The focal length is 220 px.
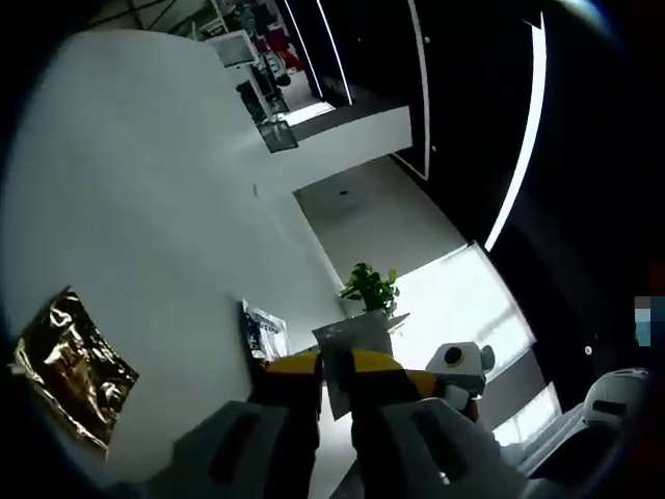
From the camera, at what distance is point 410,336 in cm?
236.6

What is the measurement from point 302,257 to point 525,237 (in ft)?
8.86

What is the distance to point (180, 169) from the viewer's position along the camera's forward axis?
19.5 cm

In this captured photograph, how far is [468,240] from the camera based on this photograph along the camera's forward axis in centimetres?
280.2

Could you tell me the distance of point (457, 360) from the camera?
20.5 centimetres

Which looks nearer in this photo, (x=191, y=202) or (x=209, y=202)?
(x=191, y=202)

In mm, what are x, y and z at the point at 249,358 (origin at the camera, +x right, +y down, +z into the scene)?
(-90, 113, 197)

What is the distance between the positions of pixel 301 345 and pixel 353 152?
9.997 feet

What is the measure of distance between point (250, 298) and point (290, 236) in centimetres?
41.0

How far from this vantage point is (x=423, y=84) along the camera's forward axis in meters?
2.05

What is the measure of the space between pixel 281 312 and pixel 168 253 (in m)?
0.22

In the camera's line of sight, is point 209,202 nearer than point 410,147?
Yes

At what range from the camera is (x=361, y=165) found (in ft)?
13.06

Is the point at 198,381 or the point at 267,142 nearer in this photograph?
the point at 198,381

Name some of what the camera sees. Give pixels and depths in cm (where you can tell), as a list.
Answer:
- thin silver sachet [354, 341]
- dark sachet [265, 332]: 25.0 cm
- table [135, 187]
- potted plant [368, 287]: 115.8 cm
- gold foil sachet [65, 366]

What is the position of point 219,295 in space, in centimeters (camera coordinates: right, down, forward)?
(-11.9, 4.7, 19.8)

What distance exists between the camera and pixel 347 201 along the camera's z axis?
354.8cm

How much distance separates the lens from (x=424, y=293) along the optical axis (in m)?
2.59
